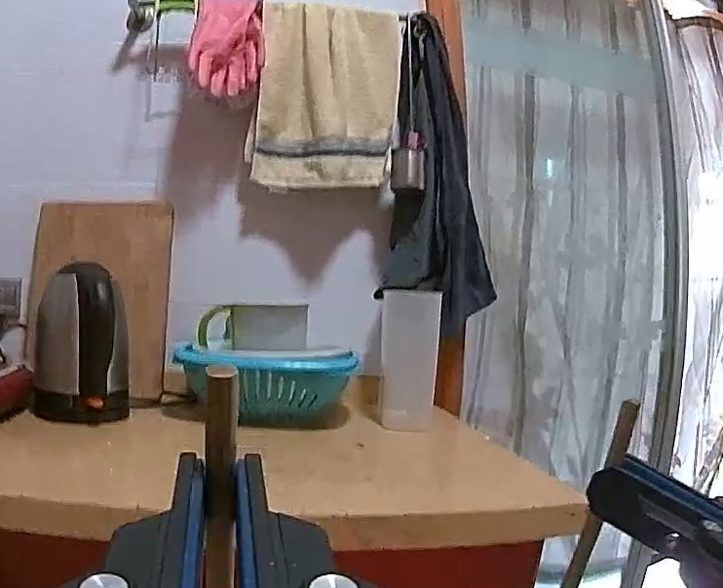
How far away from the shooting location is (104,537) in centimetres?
48.7

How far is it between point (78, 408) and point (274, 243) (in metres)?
0.485

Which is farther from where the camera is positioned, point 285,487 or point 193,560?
point 285,487

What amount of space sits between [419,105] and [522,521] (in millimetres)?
754

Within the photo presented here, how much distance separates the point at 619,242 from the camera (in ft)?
5.033

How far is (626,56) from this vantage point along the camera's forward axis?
1561 millimetres

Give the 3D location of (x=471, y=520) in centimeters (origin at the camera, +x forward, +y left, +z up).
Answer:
(56.2, -11.7, -21.9)

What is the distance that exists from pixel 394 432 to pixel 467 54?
3.390 ft

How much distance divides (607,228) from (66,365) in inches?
53.45

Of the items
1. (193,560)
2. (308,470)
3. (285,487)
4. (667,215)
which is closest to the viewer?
(193,560)

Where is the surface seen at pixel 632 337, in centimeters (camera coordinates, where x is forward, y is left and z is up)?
(152.8, -75.3, -10.7)

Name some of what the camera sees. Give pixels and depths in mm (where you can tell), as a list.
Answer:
- kitchen counter (320, 467): 686 mm
- teal basket (271, 379): 826 mm
- kettle (81, 345): 755 mm
- glass sliding door (612, 282)

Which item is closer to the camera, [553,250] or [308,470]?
[308,470]

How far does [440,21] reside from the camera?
1.152 meters

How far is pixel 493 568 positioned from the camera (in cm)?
59.3

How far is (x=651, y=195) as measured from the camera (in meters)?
1.550

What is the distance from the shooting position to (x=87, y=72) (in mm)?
1022

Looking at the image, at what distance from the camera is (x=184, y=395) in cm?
100.8
